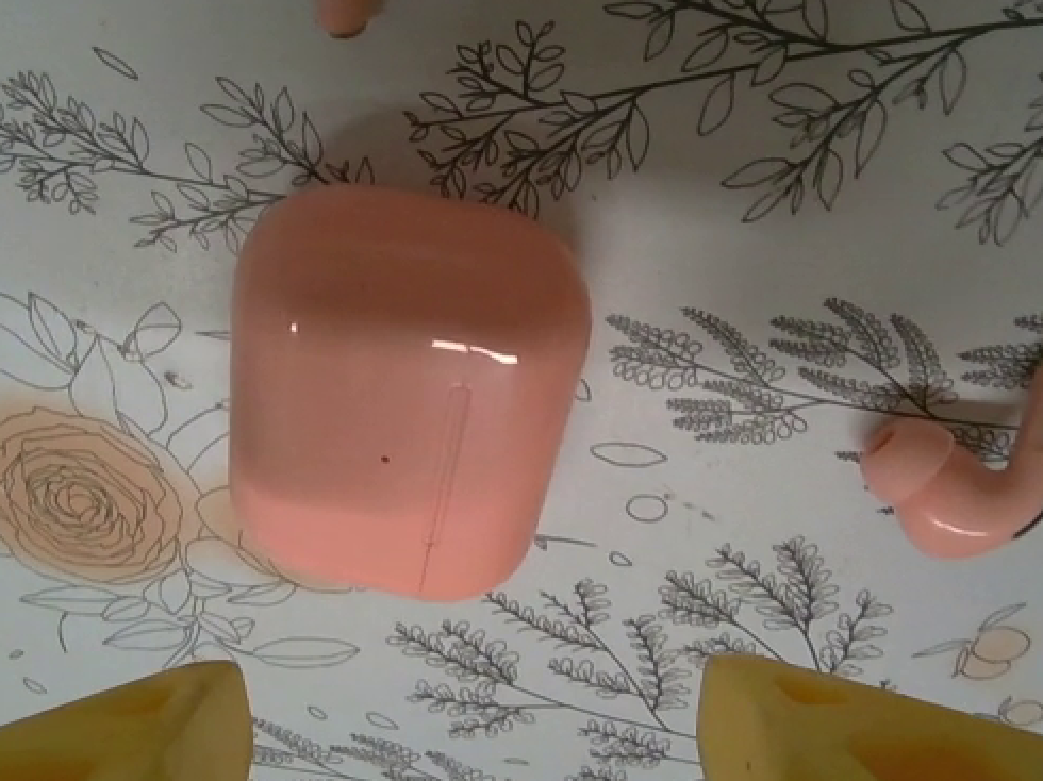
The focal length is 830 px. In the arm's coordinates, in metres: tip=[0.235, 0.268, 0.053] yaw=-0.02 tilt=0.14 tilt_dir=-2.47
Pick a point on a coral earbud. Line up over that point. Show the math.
Coral earbud: at (961, 507)
Going straight down, the gripper lands at: (489, 556)
Offset right in the image ≈ 0.064 m
Offset up in the image ≈ 0.005 m
Image right, in the arm's axes = (cos(yaw), sin(yaw)) = (cos(-0.02), sin(-0.02)) = (1.000, -0.020)
Image up, in the arm's axes = (-sin(yaw), cos(yaw)) = (0.020, 1.000)
Move = offset right · image right + offset up · image up = 0.064 · (1.000, -0.020) + 0.005 · (0.020, 1.000) = (0.064, 0.004) m
New position = tip + move = (0.235, 0.268) + (0.064, 0.004) = (0.299, 0.272) m
Distance to move = √(0.064² + 0.004²) = 0.064 m
Lined up already (within 0.02 m)? 0.064 ≥ 0.02, so no
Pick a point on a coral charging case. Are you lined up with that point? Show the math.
Coral charging case: at (411, 330)
Going straight down, the gripper lands at: (489, 556)
Offset right in the image ≈ -0.009 m
Offset up in the image ≈ 0.034 m
Image right, in the arm's axes = (cos(yaw), sin(yaw)) = (cos(-0.02), sin(-0.02)) = (1.000, -0.020)
Image up, in the arm's axes = (-sin(yaw), cos(yaw)) = (0.020, 1.000)
Move = offset right · image right + offset up · image up = -0.009 · (1.000, -0.020) + 0.034 · (0.020, 1.000) = (-0.008, 0.034) m
New position = tip + move = (0.235, 0.268) + (-0.008, 0.034) = (0.227, 0.302) m
Distance to move = √((-0.008)² + 0.034²) = 0.035 m
Lined up (within 0.02 m)? 0.035 ≥ 0.02, so no
